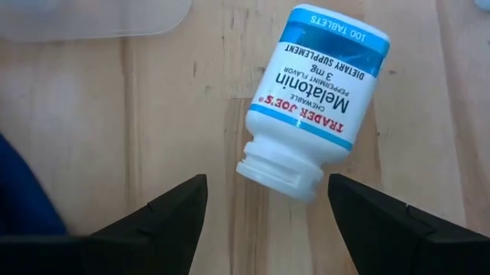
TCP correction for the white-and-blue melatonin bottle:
right 0.7 in / up 1.3 in
